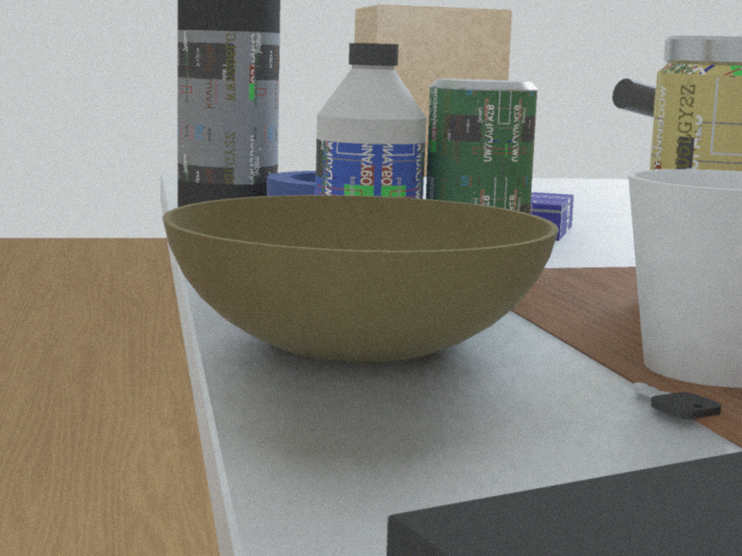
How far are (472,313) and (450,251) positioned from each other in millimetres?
39

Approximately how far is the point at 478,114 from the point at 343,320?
248mm

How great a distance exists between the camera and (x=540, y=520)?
30.0 cm

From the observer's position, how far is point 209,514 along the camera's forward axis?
2.06 metres

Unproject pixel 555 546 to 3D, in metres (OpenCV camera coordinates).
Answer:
(0.045, 0.065, 0.284)

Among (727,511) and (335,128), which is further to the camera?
(335,128)

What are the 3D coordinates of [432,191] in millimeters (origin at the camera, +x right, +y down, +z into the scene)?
(38, -54, 717)

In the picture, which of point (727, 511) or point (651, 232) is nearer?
point (727, 511)

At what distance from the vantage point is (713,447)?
1.391 ft

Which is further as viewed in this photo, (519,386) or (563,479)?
(519,386)

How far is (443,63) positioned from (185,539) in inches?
62.85

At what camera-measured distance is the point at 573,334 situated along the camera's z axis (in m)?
0.59

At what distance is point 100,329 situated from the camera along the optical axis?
11.090 ft

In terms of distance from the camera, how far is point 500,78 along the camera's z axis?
312.3 cm

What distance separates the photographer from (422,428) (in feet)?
1.43

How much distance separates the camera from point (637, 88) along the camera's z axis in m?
0.82

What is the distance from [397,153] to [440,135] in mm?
35
